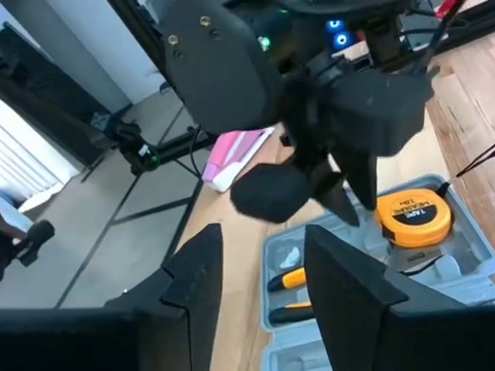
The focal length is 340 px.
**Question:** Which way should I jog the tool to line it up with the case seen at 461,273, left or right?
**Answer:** Right.

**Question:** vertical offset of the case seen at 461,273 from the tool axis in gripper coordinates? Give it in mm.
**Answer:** 101 mm down.

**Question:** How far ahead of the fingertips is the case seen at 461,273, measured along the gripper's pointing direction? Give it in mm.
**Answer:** ~122 mm.

